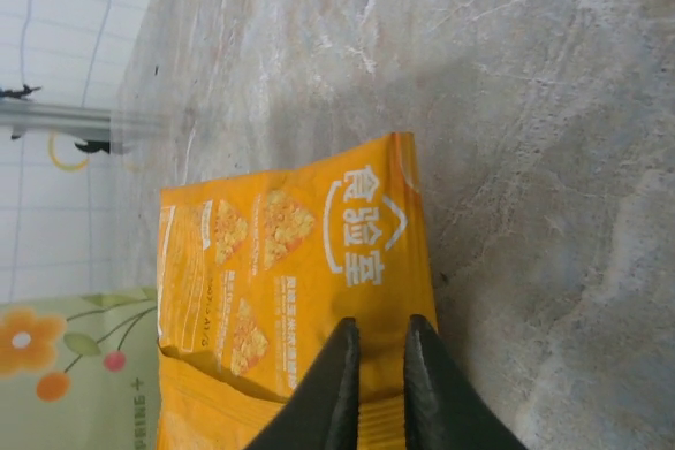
If a robot cleared objects in order of distance from the camera, farthest first, would the yellow packet at (272, 256) be cleared before the green packet at (77, 356)?
A. yes B. no
=> B
Sweeping across the picture rightward, which of the green packet at (77, 356) or the yellow packet at (272, 256) gets touched last?
A. the green packet B. the yellow packet
=> B
In a swap of the yellow packet at (272, 256) and the green packet at (77, 356), is the yellow packet at (272, 256)'s trip across the image toward the left or right?
A. left B. right
=> A
